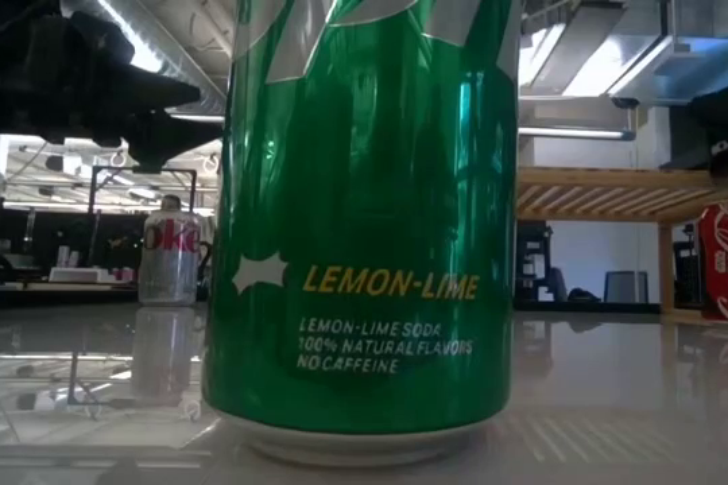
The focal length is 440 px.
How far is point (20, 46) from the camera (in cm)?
38.5
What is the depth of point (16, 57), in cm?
39.2
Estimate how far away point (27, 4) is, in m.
0.390
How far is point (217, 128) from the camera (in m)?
0.446
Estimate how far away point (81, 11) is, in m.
0.390
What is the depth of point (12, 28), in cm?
37.9
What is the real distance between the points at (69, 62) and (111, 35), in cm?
9.3
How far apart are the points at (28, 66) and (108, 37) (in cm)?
11.3
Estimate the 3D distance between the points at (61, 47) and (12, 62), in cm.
13.5
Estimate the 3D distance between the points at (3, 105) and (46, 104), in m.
0.034
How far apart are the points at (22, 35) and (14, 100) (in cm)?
6.8
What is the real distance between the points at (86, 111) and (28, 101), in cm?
4.4
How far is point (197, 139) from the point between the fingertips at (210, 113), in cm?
4.4
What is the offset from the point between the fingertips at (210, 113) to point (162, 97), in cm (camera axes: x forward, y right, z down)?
-4.9, -1.7, 0.1
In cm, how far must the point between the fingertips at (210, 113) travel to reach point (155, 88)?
5.5
